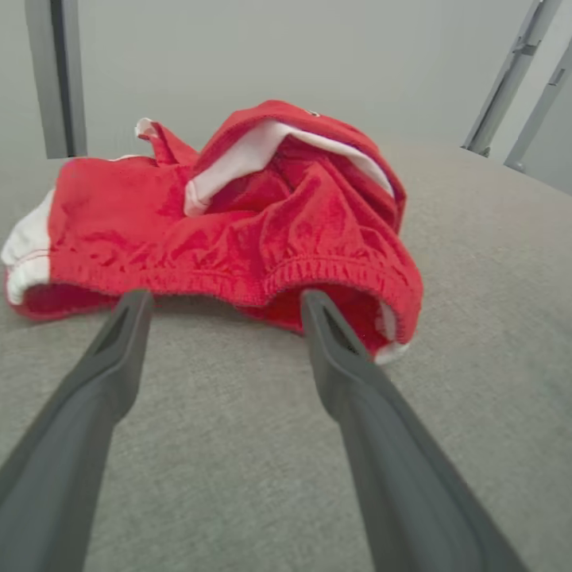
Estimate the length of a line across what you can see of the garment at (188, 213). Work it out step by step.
Actual size ≈ 17.9 cm
Edges: (46, 196), (398, 240)
Size in pixels = √((398 − 46)² + (240 − 196)²) = 355 px
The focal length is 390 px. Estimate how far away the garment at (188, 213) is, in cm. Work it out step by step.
Depth = focal length × actual size / size in pixels = 390 × 17.9 / 355 = 19.7 cm
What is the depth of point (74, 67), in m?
0.554
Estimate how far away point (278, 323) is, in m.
0.200
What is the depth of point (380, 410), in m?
0.072
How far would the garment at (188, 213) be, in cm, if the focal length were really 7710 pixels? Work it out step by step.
Depth = focal length × actual size / size in pixels = 7710 × 17.9 / 355 = 388.8 cm
